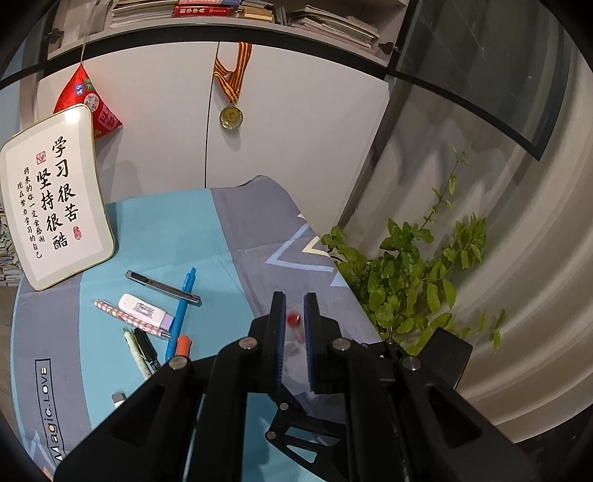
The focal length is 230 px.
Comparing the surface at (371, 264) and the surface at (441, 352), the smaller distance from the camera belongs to the surface at (441, 352).
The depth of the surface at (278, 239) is 37.8 cm.
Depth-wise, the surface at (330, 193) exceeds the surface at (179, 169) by 27.9 cm.
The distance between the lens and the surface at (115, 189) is 47.5 cm.
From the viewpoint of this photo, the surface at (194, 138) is 49.4 cm away.
